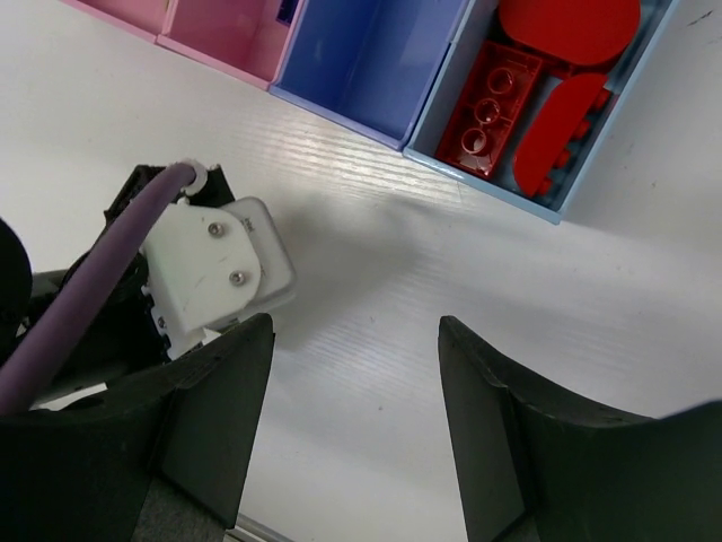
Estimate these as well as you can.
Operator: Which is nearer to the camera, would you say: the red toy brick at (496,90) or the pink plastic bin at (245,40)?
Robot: The red toy brick
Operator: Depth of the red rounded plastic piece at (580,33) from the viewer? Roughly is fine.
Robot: About 200mm
